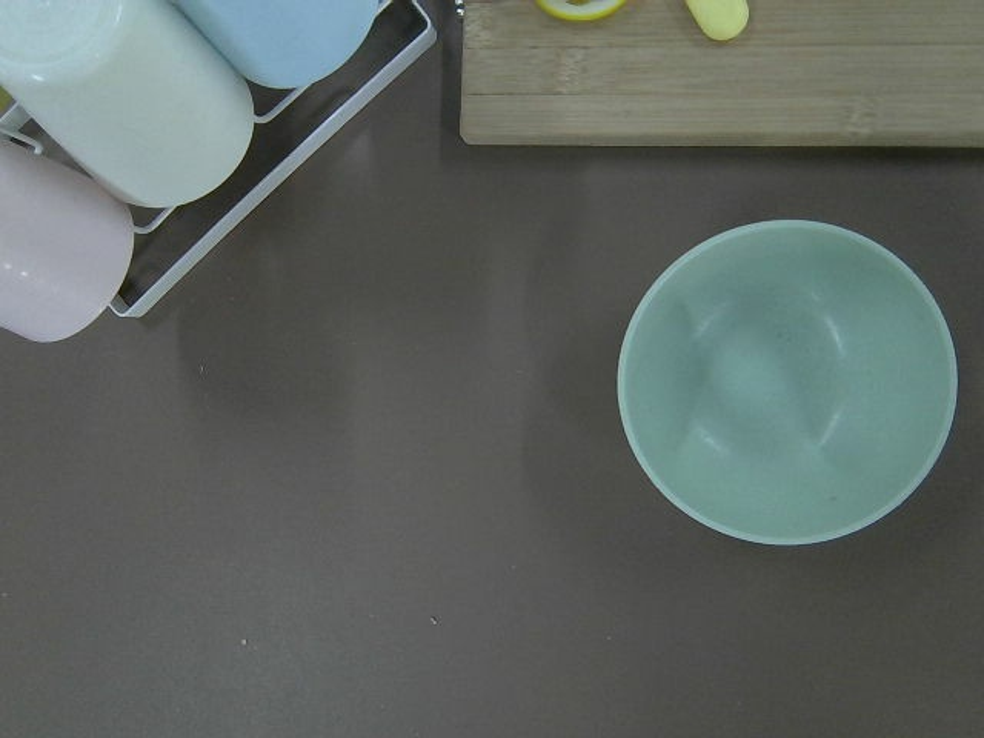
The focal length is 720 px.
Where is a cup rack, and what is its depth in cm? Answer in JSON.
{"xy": [299, 119], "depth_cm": 38.1}
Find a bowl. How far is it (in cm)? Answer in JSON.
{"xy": [787, 362], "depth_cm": 35.1}
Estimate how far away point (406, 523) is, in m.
0.39
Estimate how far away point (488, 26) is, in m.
0.35
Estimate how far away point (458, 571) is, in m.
0.38
